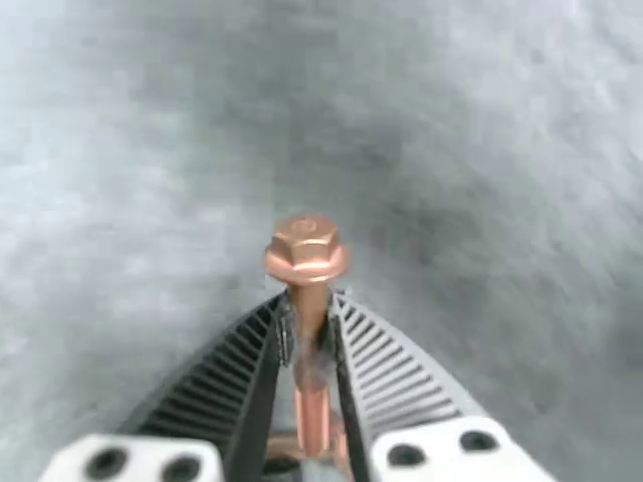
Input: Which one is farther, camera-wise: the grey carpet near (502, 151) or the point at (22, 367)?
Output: Given the grey carpet near (502, 151) and the point at (22, 367), the farther one from the lens is the point at (22, 367).
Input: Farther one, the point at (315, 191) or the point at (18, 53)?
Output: Given the point at (315, 191) and the point at (18, 53), the farther one from the lens is the point at (18, 53).
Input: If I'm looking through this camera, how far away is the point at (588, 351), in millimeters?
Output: Looking through the camera, the point at (588, 351) is about 151 mm away.
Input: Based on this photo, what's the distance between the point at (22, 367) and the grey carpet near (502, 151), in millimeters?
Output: The estimated distance from the grey carpet near (502, 151) to the point at (22, 367) is 214 mm.
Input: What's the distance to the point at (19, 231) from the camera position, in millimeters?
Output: From where the picture was taken, the point at (19, 231) is about 197 mm away.
